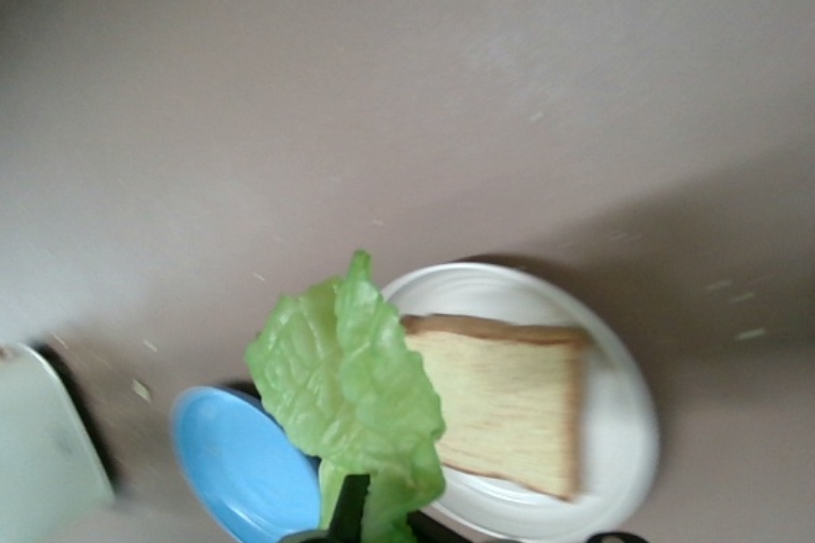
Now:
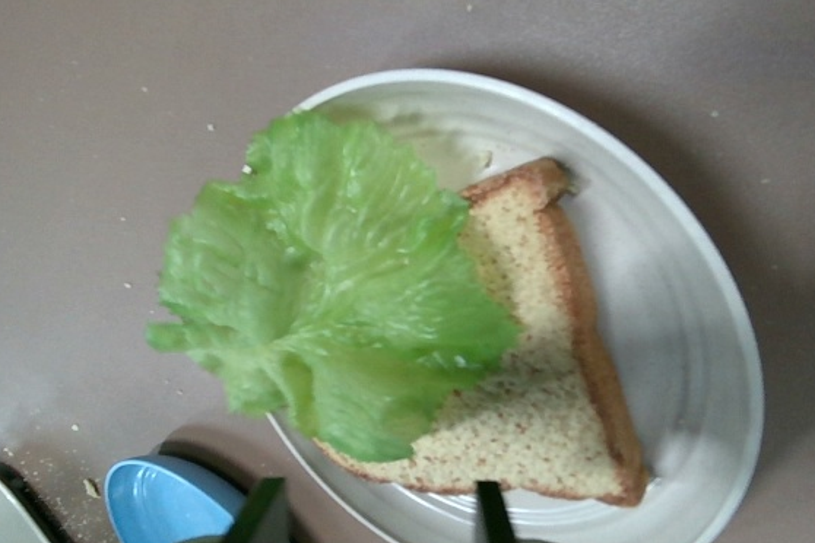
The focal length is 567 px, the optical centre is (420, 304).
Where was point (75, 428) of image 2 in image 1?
[146, 343]
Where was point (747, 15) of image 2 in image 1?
[691, 309]
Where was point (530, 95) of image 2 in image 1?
[586, 316]
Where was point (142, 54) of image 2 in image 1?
[341, 159]
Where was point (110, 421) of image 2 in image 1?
[190, 351]
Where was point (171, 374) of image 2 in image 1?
hidden
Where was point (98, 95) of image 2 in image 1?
[292, 162]
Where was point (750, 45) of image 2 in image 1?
[688, 321]
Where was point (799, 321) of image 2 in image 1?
[674, 440]
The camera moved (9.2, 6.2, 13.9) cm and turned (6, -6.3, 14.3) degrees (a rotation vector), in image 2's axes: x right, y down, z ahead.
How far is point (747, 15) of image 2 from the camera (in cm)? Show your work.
Match in image 1: (691, 309)
Lens distortion: small
Corrected for the turn = (691, 309) rotated by (-6, 6.3, -14.3) degrees = (771, 291)
Shift in y = 291 - 15 = 276 px
Pixels from centre = 291 - 304 = -13 px
Depth = (focal length · move down - pixels from centre · move ahead) / shift = (567 · 6.2 - (-13) · 13.9) / 276 = (3515.4 - (-180.7)) / 276 = 3696.1 / 276 = 13.4 cm
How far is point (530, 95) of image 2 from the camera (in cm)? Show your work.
Match in image 1: (586, 316)
Lens distortion: small
Corrected for the turn = (586, 316) rotated by (-6, 6.3, -14.3) degrees = (662, 325)
Shift in y = 325 - 95 = 230 px
Pixels from centre = 325 - 304 = 21 px
Depth = (focal length · move down - pixels from centre · move ahead) / shift = (567 · 6.2 - 21 · 13.9) / 230 = (3515.4 - 291.9) / 230 = 3223.5 / 230 = 14.0 cm
